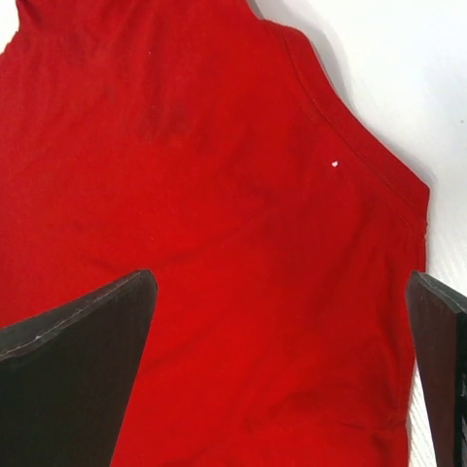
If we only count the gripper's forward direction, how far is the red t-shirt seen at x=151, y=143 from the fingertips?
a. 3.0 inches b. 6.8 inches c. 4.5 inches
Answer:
b.
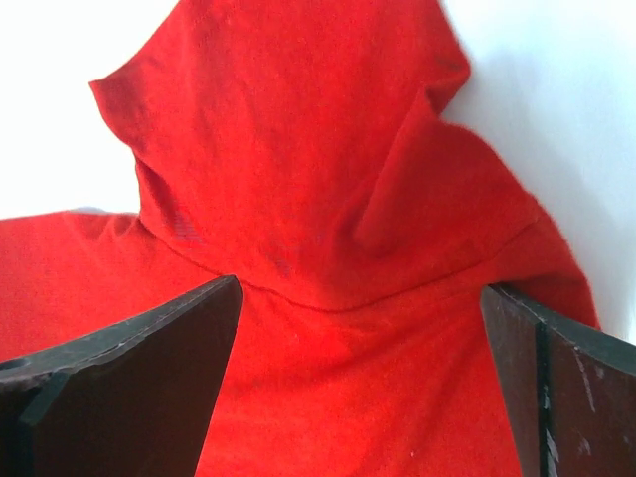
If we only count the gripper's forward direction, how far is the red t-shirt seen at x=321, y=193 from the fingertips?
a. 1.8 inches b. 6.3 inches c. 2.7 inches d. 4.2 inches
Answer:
a.
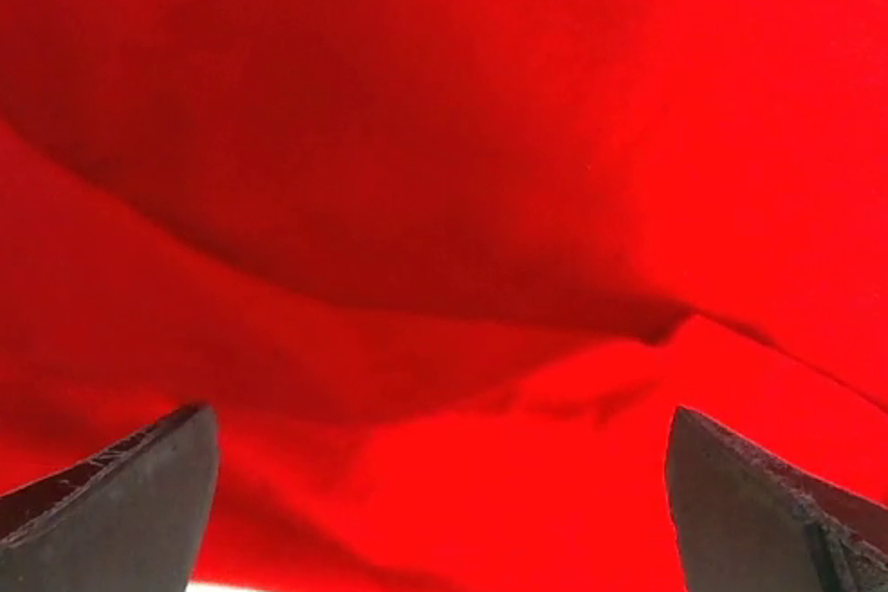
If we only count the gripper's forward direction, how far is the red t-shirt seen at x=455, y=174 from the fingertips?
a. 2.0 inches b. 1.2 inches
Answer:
a.
